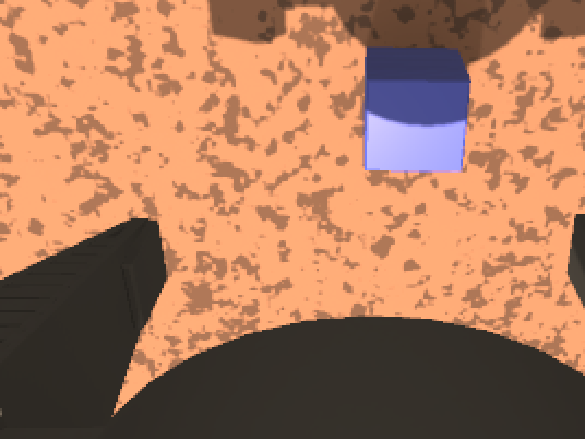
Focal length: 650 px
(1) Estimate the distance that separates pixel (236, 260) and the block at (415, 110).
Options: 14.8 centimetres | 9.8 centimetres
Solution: 9.8 centimetres
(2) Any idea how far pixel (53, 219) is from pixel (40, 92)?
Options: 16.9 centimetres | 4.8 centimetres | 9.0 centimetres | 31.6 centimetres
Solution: 4.8 centimetres
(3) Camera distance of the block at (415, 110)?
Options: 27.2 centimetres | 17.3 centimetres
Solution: 17.3 centimetres
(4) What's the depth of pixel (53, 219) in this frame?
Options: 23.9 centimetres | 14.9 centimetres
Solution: 23.9 centimetres
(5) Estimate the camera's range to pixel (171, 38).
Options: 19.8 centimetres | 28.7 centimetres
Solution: 19.8 centimetres
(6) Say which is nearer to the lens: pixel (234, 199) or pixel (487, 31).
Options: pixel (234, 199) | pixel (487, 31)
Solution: pixel (487, 31)
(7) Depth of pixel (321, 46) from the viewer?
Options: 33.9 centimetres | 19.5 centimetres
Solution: 19.5 centimetres
